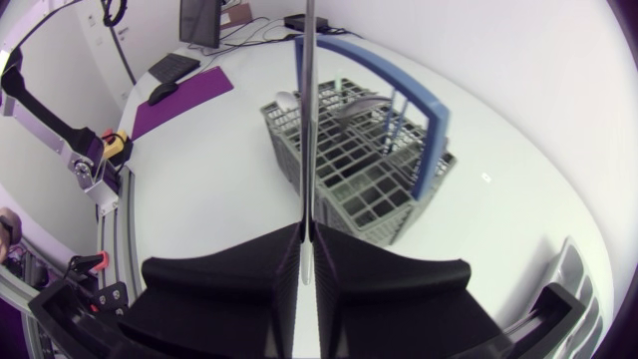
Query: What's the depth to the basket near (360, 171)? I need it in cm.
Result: 21.2 cm
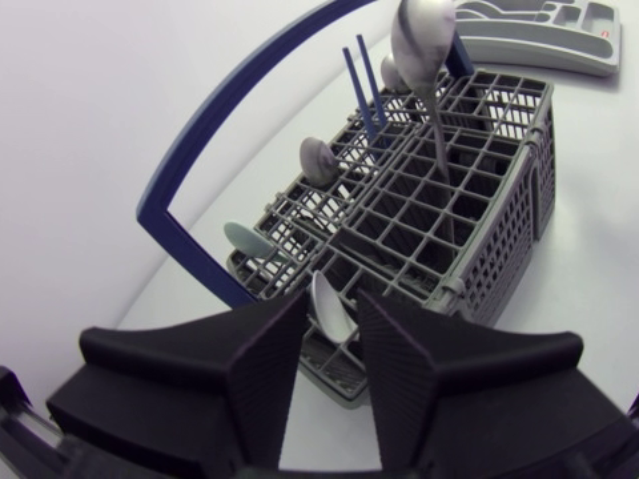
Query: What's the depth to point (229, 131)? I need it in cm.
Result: 59.8 cm
